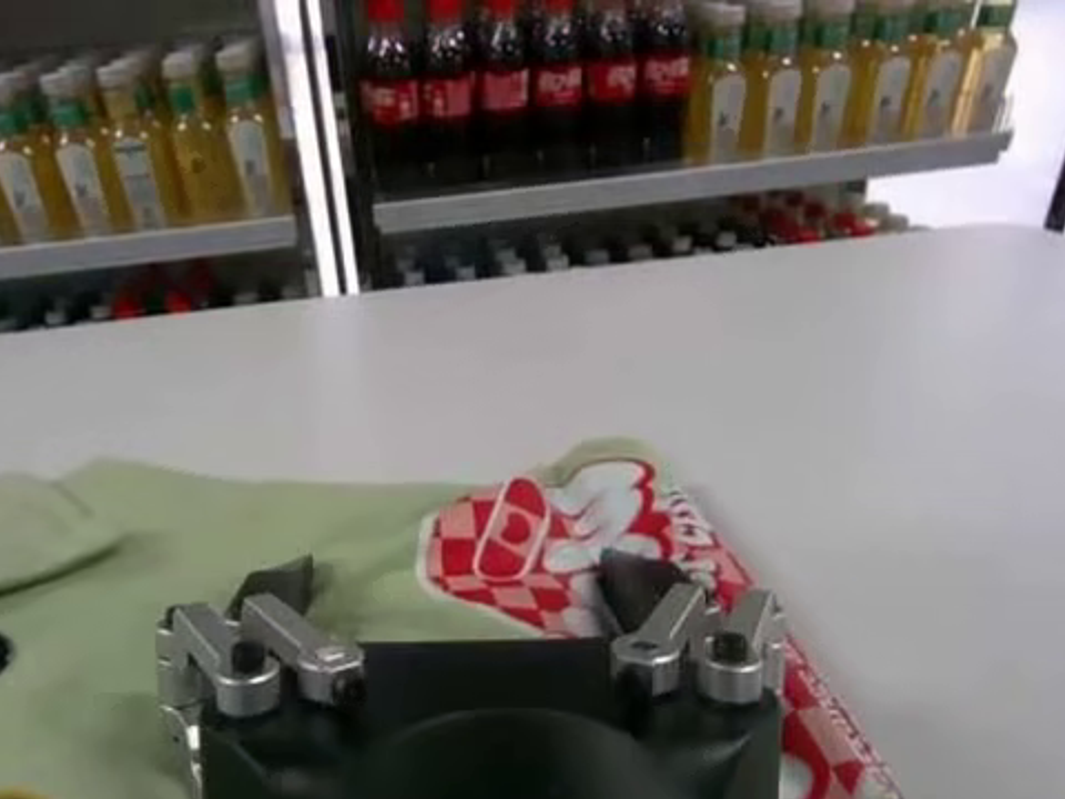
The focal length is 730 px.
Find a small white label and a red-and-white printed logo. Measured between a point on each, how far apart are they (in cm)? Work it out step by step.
Small white label: pixel (132, 152), depth ≈ 91.3 cm
Red-and-white printed logo: pixel (560, 78), depth ≈ 92.7 cm
Offset across the image ≈ 55.2 cm
Depth offset = 92.7 - 91.3 = 1.4 cm
Straight-line distance = √(offset across the image² + depth offset²) = √(55.2² + 1.4²) = 55.2 cm
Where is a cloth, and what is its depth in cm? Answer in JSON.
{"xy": [32, 560], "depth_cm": 23.8}
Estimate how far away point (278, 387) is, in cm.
35.8
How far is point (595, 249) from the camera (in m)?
1.199
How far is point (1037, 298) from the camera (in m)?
0.377
